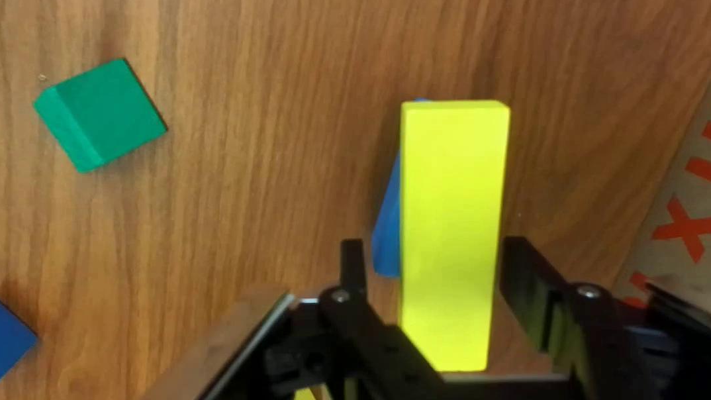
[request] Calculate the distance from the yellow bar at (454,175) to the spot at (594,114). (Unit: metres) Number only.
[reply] 0.070
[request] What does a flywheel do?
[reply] It stores rotational energy and helps keep a machine's speed steady.
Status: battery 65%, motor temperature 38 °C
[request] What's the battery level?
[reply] 65%
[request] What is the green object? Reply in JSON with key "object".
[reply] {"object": "block"}
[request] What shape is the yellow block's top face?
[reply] A long rectangle
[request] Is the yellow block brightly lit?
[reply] Yes, its top face is very bright and almost evenly lit.
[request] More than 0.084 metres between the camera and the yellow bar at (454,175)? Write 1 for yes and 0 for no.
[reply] 1
